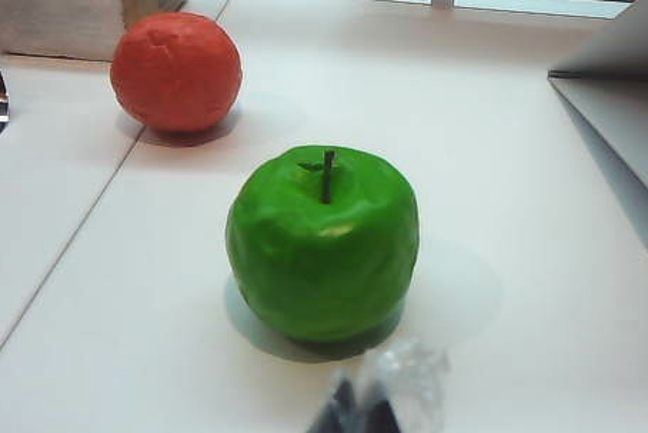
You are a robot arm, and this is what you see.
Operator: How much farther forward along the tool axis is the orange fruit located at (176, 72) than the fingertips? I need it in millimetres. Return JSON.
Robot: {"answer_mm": 273}
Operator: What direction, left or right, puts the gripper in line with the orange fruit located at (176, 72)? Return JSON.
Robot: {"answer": "left"}
